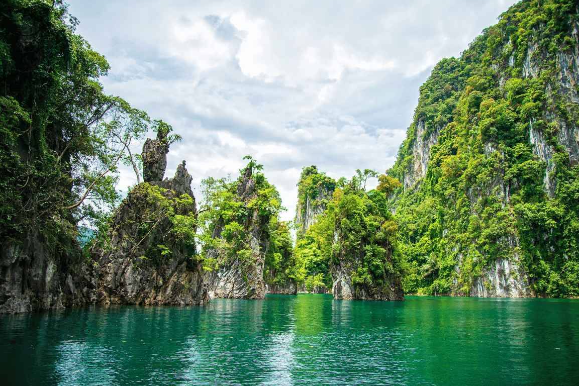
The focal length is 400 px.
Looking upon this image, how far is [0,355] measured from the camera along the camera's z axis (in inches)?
463

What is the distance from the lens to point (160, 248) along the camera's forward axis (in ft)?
114

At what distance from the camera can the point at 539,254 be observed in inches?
2573

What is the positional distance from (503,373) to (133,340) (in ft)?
43.0

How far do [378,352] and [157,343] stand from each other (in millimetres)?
8454

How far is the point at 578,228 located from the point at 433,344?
195 ft

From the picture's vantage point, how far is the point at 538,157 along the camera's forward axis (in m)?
71.1

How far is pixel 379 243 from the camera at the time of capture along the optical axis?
5405cm

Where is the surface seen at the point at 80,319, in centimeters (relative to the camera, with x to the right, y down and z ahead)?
(-1124, 683, 2147)

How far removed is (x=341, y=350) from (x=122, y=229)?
963 inches

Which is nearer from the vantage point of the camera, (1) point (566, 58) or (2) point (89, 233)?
(2) point (89, 233)

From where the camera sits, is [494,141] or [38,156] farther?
[494,141]

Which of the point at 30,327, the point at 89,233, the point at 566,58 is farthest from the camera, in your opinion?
the point at 566,58

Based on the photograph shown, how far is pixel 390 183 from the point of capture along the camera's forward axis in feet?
197

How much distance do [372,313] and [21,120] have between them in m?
26.7

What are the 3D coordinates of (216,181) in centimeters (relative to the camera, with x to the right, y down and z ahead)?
(-979, -159, 5392)

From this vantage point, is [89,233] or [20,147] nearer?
[20,147]

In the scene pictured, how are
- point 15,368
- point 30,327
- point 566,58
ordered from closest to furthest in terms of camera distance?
point 15,368 < point 30,327 < point 566,58

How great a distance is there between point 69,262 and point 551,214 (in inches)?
2671

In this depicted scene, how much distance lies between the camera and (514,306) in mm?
41455

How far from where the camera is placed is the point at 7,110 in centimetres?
1660

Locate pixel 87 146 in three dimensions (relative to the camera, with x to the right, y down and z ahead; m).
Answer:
(-14.21, -3.26, 28.01)

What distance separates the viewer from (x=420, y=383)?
10799 millimetres
